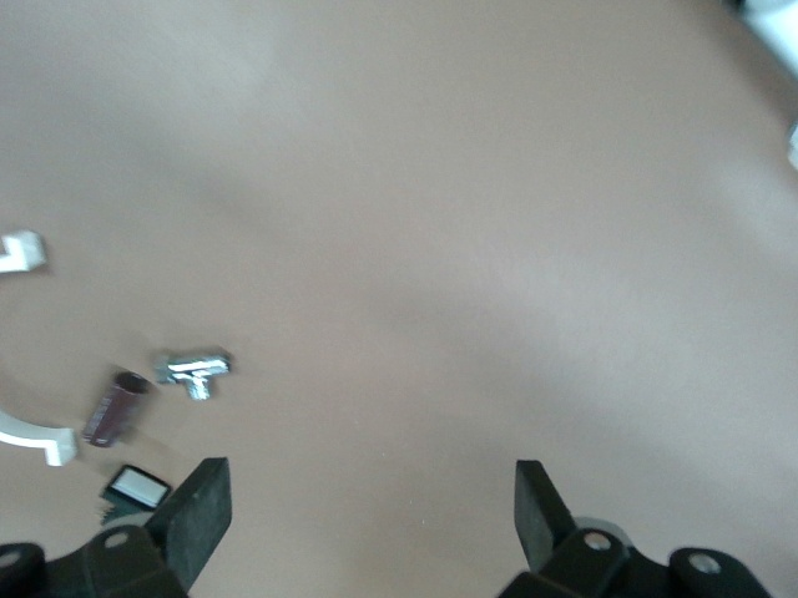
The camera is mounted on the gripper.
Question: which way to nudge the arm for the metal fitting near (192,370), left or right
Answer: left

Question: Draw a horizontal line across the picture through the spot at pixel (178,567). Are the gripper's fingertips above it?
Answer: yes

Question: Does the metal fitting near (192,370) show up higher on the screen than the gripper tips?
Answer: yes

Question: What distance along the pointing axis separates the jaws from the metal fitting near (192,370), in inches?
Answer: 9.6

